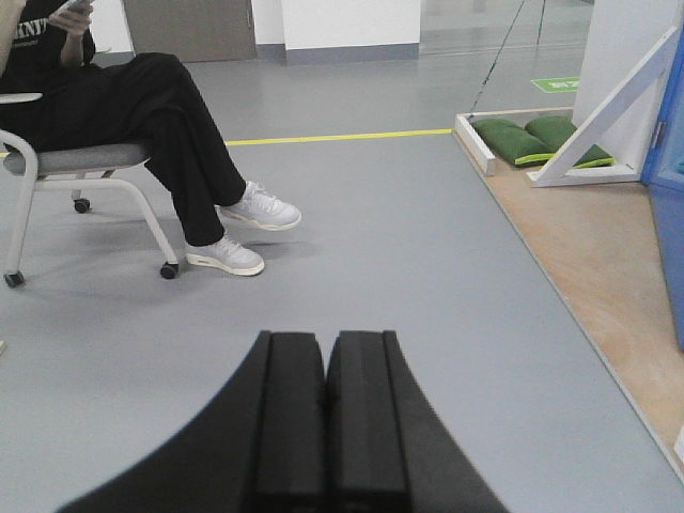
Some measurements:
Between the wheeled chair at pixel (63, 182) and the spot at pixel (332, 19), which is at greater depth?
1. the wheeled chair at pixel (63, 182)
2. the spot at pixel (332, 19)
2. the spot at pixel (332, 19)
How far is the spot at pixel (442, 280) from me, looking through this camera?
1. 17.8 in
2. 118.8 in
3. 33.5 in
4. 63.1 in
4. 63.1 in
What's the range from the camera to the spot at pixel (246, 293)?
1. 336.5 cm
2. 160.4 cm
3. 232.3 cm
2. 160.4 cm
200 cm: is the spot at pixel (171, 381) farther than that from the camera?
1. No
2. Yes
1. No
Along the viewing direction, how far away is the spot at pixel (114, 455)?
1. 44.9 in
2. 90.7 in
1. 44.9 in
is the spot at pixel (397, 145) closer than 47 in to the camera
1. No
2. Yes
1. No
